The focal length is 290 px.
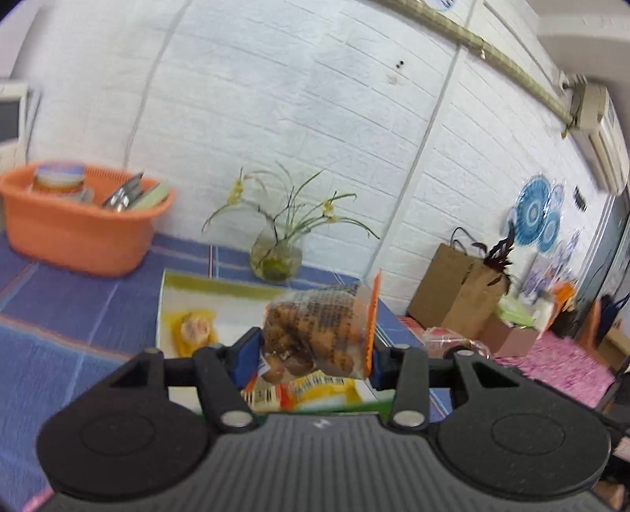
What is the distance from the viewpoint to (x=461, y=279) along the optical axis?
29.60 inches

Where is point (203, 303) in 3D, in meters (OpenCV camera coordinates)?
(-0.156, 0.054, 0.355)

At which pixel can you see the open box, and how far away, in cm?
[189,299], 34.2 cm

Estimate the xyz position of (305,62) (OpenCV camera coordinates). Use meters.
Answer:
(-0.040, -0.424, 0.519)

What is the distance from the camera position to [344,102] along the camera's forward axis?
1.926ft

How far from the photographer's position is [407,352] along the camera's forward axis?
0.10 meters

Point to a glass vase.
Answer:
(275, 256)

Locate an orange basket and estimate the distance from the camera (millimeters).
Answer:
[79,232], 288 millimeters

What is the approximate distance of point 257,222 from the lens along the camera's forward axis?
641 millimetres

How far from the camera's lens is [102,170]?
1.486 feet

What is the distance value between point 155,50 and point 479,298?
3.418 ft

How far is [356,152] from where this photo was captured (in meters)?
0.65

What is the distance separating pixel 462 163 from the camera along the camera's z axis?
753mm

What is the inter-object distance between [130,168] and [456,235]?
0.91 metres

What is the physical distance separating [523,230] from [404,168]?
676mm

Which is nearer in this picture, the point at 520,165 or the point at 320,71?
the point at 320,71

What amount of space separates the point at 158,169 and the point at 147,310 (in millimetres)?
329

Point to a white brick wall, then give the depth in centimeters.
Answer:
[295,117], 57.0 centimeters

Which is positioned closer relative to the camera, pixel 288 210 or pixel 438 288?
pixel 288 210

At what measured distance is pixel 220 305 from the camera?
0.37 metres

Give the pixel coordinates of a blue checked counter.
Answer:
(71, 315)

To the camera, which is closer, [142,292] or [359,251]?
[142,292]
